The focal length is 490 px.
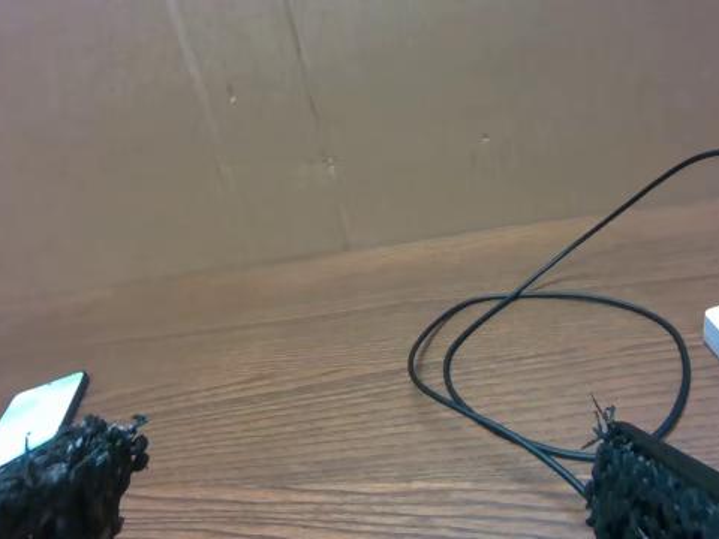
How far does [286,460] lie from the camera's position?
34.8 cm

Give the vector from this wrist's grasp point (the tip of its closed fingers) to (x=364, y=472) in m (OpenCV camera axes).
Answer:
(0.003, 0.100, 0.227)

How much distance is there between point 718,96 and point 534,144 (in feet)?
0.614

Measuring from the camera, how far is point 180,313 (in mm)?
603

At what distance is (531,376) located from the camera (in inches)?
14.27

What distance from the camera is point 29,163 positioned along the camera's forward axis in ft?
2.194

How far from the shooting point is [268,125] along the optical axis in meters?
0.591

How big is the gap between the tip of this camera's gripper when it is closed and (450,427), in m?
0.262

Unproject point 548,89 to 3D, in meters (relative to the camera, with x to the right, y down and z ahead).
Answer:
(0.205, -0.195, 0.521)

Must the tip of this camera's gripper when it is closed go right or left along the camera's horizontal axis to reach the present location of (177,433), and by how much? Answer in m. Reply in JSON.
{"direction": "left", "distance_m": 0.152}

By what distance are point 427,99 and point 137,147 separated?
0.378m

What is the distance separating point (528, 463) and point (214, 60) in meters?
0.530

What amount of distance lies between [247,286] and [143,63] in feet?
0.976

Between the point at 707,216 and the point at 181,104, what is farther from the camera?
the point at 181,104

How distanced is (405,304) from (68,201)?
513 millimetres

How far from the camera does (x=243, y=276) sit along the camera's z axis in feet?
2.176

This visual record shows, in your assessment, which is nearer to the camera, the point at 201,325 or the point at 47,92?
the point at 201,325

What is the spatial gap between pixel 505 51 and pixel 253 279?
0.405 m

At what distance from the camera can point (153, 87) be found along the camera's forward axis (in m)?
0.594

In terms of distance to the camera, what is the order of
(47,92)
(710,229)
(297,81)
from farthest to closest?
1. (47,92)
2. (297,81)
3. (710,229)

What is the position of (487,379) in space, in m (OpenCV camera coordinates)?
(0.098, 0.084, 0.370)

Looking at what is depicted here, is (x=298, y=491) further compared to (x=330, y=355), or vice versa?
(x=330, y=355)

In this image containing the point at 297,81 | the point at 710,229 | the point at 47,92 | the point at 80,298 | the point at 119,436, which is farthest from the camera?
the point at 80,298

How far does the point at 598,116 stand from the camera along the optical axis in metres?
0.524

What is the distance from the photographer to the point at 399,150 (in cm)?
57.8

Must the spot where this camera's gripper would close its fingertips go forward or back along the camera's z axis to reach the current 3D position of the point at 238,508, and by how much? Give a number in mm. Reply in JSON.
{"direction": "forward", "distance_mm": 226}

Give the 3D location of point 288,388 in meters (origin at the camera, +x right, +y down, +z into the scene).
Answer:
(-0.061, 0.103, 0.421)
